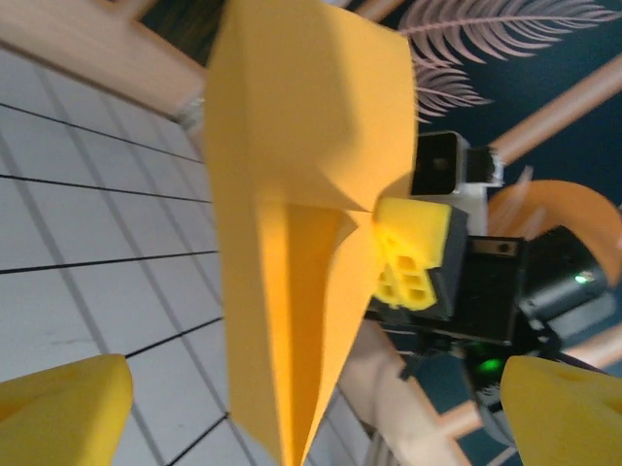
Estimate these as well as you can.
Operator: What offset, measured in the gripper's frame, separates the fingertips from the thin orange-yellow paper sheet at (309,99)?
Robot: left: 0 cm; up: 6 cm; forward: 7 cm
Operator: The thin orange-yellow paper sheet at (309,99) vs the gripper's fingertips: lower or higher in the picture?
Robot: higher
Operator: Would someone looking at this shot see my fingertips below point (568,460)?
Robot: no
